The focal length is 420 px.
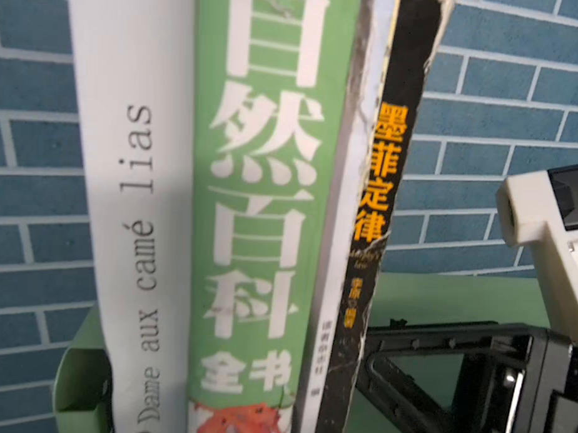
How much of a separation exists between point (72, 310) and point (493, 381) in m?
0.391

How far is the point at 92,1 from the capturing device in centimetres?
10.2

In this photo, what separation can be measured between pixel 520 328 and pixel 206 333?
0.120 m

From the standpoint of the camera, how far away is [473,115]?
0.419 m

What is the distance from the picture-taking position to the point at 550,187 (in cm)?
19.1

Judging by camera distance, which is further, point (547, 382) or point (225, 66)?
point (547, 382)

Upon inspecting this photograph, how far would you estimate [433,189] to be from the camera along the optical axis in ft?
1.481

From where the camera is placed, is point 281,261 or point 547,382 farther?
point 547,382

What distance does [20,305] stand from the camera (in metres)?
0.422

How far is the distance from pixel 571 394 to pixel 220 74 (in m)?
0.164

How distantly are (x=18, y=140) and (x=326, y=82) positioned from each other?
0.345 metres

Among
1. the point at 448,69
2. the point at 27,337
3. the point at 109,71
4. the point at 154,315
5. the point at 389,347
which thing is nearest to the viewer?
the point at 109,71

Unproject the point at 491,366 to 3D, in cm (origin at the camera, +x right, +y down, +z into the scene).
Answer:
(8.3, 5.7, 16.1)

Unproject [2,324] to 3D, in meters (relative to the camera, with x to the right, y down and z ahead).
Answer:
(-0.247, 0.088, 0.427)

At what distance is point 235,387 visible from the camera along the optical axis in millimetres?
119

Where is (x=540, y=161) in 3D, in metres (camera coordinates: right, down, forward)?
(0.308, -0.061, 0.464)

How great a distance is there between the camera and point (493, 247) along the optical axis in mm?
508

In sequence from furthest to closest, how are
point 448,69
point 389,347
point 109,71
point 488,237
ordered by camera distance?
point 488,237 > point 448,69 > point 389,347 > point 109,71

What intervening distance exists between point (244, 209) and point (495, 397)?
128mm

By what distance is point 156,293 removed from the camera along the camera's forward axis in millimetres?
138

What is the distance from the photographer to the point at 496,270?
0.526 metres

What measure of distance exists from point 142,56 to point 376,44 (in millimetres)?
57

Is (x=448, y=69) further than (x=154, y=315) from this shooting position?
Yes
